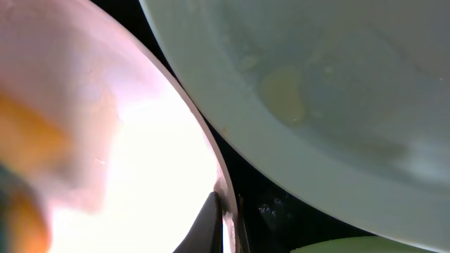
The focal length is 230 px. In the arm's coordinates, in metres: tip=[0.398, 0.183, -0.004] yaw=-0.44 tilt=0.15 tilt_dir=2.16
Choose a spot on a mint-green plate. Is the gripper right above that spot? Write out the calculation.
Mint-green plate: pixel (337, 105)
Going straight down, the gripper lands at: (224, 199)
Error right in the picture ~ 0.040 m
Error up in the picture ~ 0.044 m
Picture right, in the arm's axes = (cos(yaw), sin(yaw)) = (cos(-0.44), sin(-0.44)) = (0.905, -0.426)
Picture up, in the arm's axes = (-sin(yaw), cos(yaw)) = (0.426, 0.905)
Move = error right * picture right + error up * picture up = 0.040 * (0.905, -0.426) + 0.044 * (0.426, 0.905) = (0.055, 0.023) m
Target = tip + move = (0.398, 0.183) + (0.055, 0.023) = (0.453, 0.206) m
Length of the move = sqrt(0.055**2 + 0.023**2) = 0.060 m
Lined up (within 0.02 m)? 0.060 >= 0.02, so no
